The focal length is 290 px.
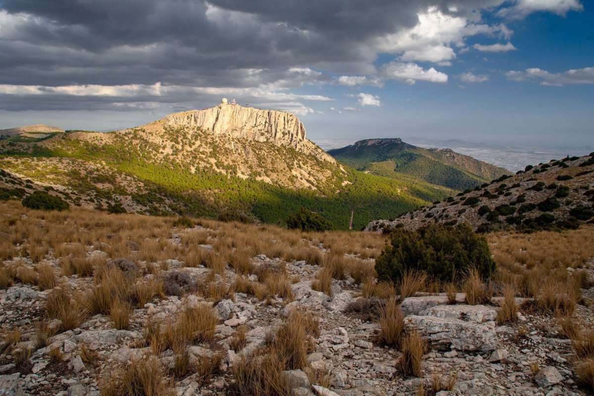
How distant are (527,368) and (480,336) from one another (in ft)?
1.68

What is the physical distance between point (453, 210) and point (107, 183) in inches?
2503

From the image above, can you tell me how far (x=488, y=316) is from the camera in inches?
159

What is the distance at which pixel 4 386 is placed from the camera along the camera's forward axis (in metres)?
2.66

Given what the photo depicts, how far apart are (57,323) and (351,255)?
343 inches

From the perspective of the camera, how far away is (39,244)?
27.2 ft

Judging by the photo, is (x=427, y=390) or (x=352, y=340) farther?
(x=352, y=340)

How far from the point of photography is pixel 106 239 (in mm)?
9562

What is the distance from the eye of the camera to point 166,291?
17.9 feet

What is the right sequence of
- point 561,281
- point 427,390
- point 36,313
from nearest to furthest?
point 427,390
point 36,313
point 561,281

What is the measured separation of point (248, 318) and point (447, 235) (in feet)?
18.2

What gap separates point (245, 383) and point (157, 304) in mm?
2872

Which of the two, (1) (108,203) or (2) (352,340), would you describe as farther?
(1) (108,203)

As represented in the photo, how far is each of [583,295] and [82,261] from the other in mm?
10497

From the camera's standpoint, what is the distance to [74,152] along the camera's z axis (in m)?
76.8

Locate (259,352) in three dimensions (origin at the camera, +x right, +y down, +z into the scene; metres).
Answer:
(-0.43, 1.74, 3.27)

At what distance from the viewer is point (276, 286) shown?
5844 millimetres

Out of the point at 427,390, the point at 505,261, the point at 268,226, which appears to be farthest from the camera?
the point at 268,226

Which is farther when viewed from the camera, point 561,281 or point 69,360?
point 561,281

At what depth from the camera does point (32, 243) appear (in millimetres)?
8016

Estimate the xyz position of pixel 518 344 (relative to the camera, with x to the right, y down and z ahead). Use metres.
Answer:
(2.65, 1.75, 3.46)

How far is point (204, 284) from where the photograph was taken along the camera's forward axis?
593 cm

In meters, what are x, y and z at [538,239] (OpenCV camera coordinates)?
(13.61, 2.33, 16.31)
